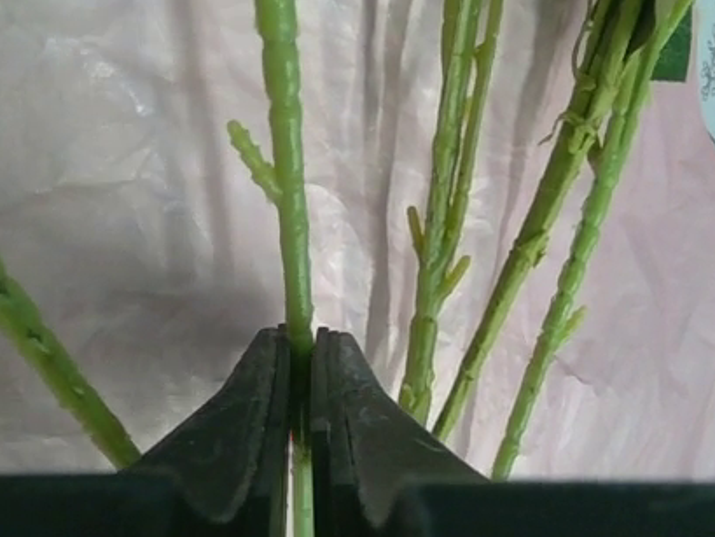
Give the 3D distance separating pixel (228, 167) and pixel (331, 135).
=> 2.8 centimeters
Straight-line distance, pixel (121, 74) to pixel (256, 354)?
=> 5.1 centimeters
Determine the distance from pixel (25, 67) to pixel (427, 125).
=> 9.6 centimeters
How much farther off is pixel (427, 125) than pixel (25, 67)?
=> 6.8 centimeters
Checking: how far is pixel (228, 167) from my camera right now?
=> 14.1 centimeters
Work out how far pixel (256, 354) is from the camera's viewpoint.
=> 12.3 centimeters
